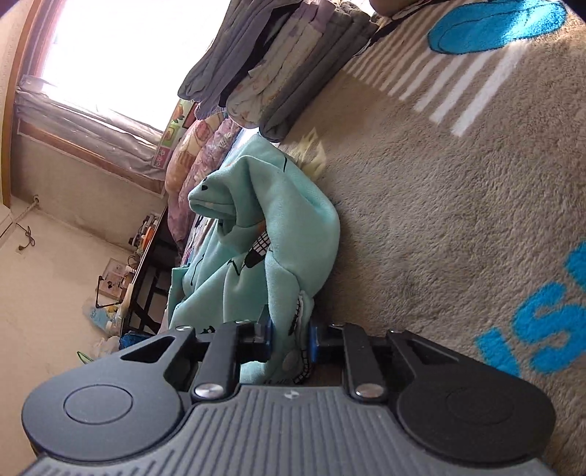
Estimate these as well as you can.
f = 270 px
How far is point x=124, y=229 away from point x=508, y=252?
Options: 10.58 meters | 2.54 meters | 4.09 meters | 6.58 meters
=> 2.54 meters
So how far away from us is point x=200, y=167 in this picture?
Options: 1.31 meters | 0.60 meters
=> 1.31 meters
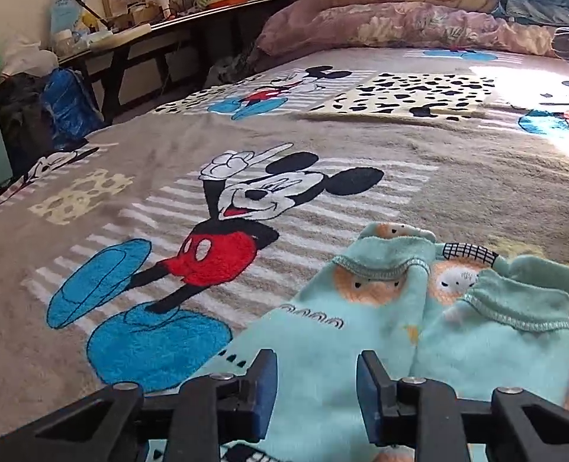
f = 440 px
How far is point x=282, y=228 away from point x=509, y=317?
Options: 0.96 meters | 0.21 meters | 0.45 meters | 0.10 meters
=> 0.21 meters
So how far away from us is point x=509, y=317 in this picture?
Options: 0.22 meters | 0.11 meters
=> 0.22 meters
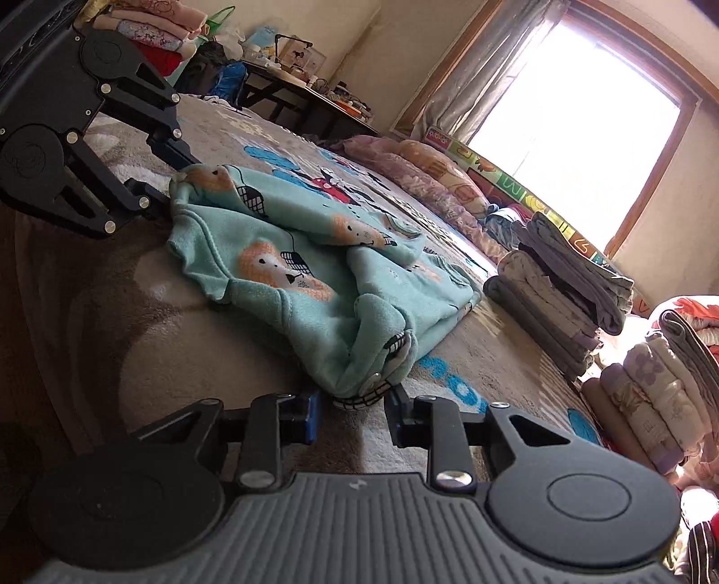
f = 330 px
How far is point x=209, y=193 away from point x=265, y=53?
Options: 1.88 meters | 18.87 meters | 8.74 meters | 4.05 meters
=> 1.88 meters
So how far away from us is point x=358, y=63 in this picture?
Options: 0.44 meters | 0.95 meters | 2.06 meters
=> 2.06 meters
